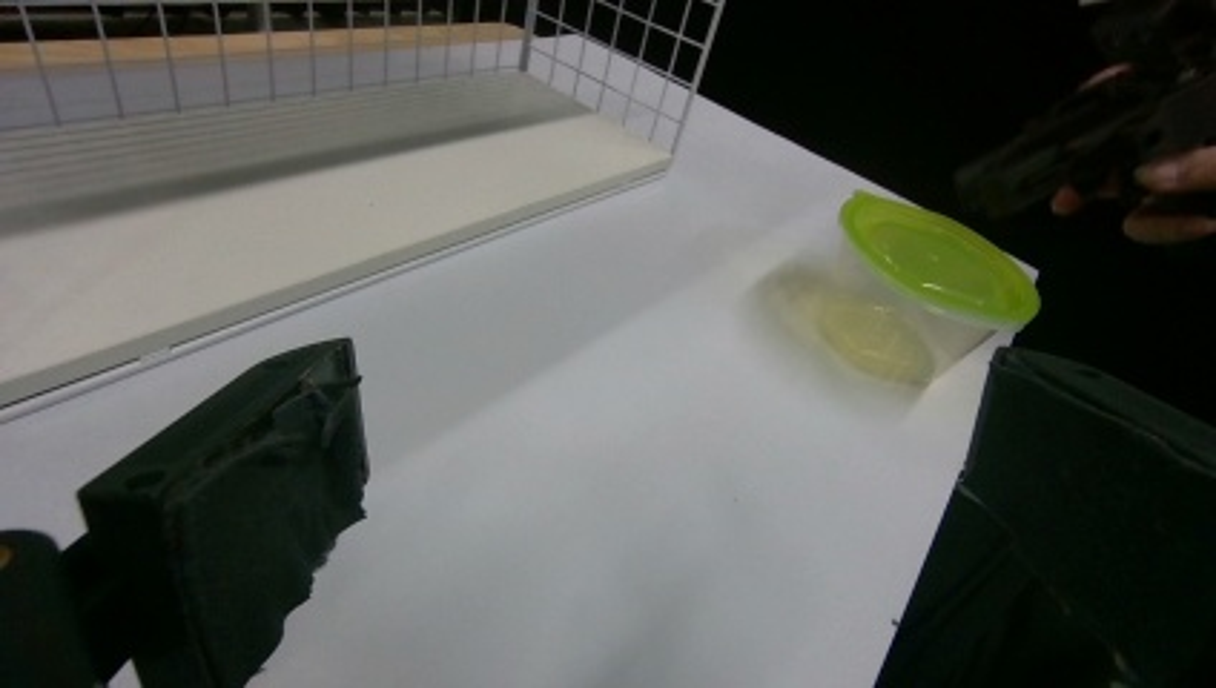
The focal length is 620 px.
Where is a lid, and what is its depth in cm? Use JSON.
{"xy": [922, 250], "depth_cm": 32.4}
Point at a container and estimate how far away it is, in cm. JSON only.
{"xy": [927, 290], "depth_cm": 28.2}
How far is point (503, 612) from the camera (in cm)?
18.8
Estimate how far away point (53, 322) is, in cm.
20.9
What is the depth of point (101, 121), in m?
0.30
